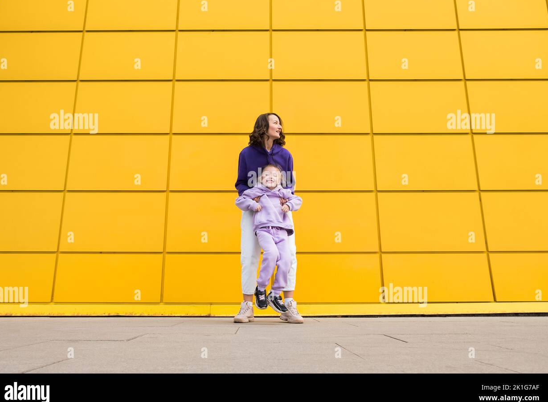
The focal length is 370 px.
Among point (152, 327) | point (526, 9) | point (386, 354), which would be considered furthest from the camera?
point (526, 9)

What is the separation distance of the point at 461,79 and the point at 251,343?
3.30 m

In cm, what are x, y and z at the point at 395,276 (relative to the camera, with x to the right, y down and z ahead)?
(104, 64, 321)

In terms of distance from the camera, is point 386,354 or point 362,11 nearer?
point 386,354

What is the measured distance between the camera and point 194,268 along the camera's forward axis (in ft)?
10.5

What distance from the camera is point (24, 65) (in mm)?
3562

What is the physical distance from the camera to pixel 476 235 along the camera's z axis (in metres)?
3.28

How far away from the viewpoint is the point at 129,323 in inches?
102

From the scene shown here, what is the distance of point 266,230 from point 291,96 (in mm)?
1638

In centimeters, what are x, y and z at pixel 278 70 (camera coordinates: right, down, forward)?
(4, -124, 356)

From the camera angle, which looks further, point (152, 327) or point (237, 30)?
point (237, 30)

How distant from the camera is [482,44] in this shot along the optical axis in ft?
12.0

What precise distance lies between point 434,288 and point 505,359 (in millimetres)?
2160

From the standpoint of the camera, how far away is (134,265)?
10.5 ft

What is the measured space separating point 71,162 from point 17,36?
1454 millimetres

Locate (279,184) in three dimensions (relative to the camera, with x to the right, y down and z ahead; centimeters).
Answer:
(3, -11, 250)

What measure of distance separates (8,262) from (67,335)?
1.94m

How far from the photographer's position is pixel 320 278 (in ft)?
10.4

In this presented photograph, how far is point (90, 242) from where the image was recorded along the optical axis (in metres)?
3.23

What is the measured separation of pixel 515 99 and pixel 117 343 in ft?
12.7

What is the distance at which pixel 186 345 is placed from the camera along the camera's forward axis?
1.42m
